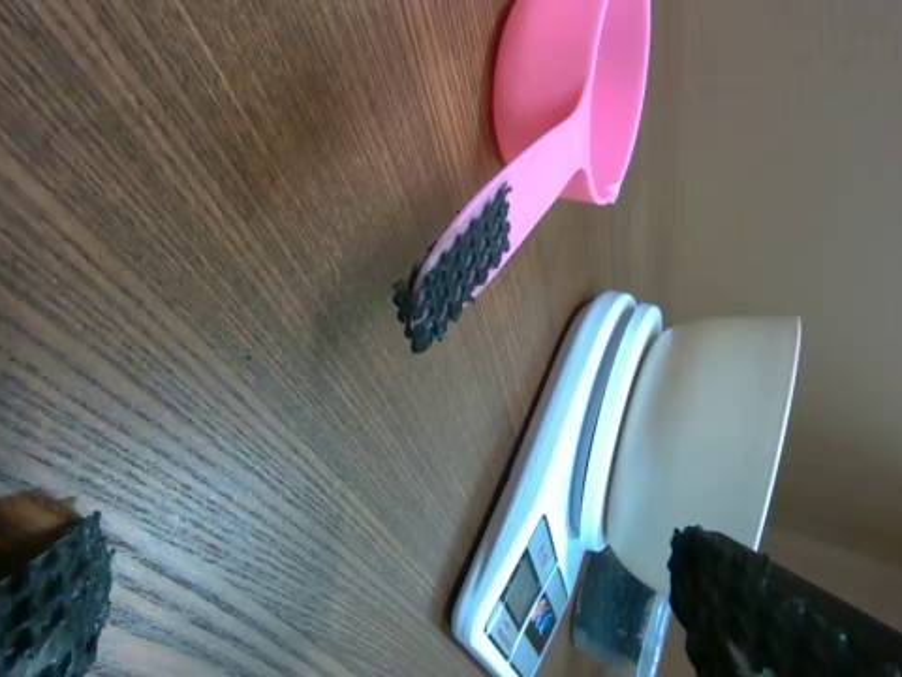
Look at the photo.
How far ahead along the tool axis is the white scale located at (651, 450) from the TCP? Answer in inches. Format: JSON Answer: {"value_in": 6.3}
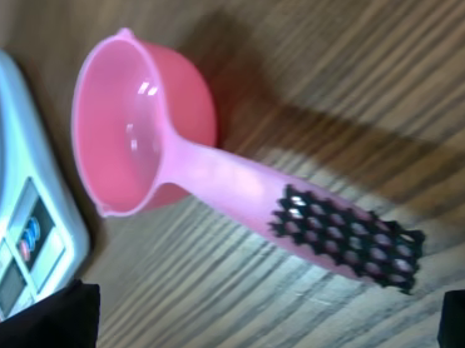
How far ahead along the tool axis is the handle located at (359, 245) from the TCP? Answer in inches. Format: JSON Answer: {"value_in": 0.5}
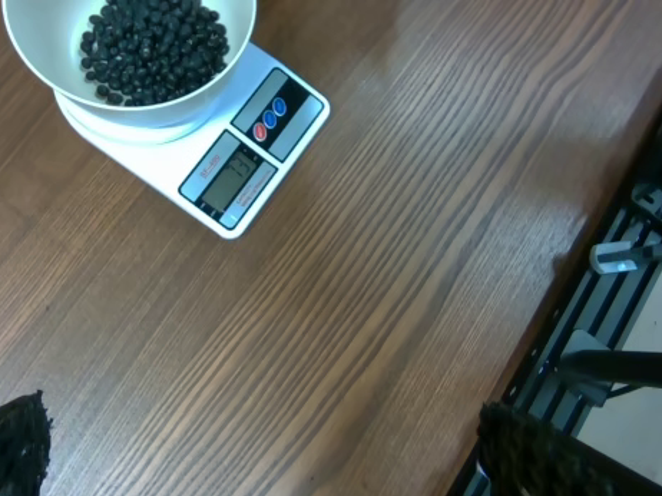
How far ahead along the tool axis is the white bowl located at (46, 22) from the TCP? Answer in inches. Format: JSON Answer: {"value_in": 12.1}
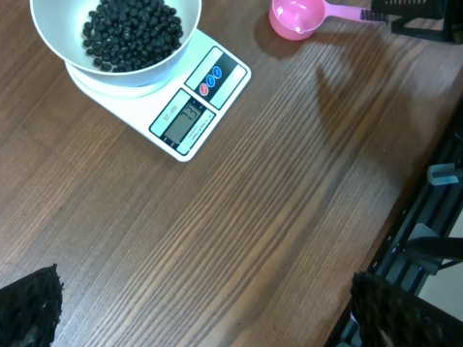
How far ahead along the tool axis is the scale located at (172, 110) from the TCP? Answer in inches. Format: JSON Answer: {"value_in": 12.0}
